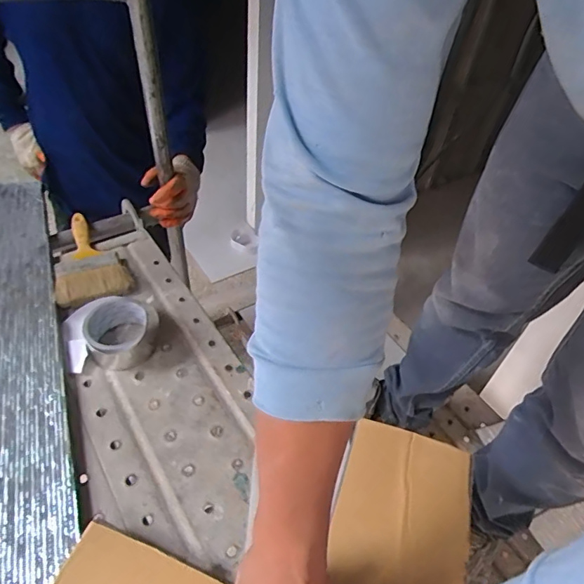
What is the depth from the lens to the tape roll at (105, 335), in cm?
61.0
